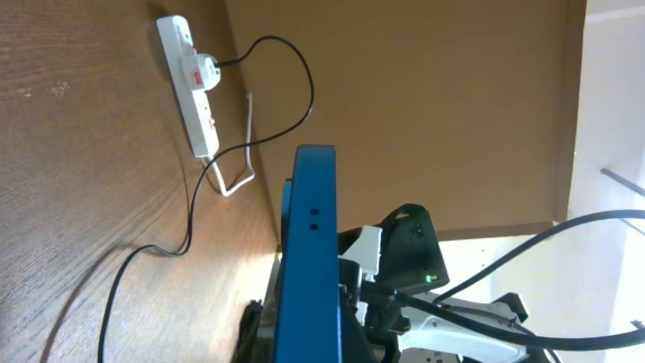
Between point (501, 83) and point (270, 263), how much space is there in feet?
2.299

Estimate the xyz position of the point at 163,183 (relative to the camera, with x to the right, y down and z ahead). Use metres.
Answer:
(-0.201, 0.003, 0.458)

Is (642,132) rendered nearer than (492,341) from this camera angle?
No

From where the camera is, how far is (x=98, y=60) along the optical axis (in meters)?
0.363

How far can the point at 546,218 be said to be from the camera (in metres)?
0.976

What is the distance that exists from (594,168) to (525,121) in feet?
5.874

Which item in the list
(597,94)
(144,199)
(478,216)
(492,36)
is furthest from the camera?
(597,94)

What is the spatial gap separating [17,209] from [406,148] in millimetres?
805

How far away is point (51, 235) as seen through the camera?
278mm

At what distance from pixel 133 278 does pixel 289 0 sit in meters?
0.693

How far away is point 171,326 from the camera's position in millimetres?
431

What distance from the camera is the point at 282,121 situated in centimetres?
93.0

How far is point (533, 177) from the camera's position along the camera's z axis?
0.935 metres

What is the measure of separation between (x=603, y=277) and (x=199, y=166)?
123.17 inches

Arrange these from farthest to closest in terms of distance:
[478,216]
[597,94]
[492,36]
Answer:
1. [597,94]
2. [478,216]
3. [492,36]

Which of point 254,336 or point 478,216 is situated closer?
point 254,336

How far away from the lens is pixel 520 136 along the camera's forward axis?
89.6cm

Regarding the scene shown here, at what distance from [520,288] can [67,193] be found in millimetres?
3066

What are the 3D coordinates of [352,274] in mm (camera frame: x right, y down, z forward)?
(15, 47, 182)

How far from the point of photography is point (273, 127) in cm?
93.8

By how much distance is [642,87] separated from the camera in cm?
200.8

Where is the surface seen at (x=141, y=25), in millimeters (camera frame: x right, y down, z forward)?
(-229, -197, 455)

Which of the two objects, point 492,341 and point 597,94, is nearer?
point 492,341
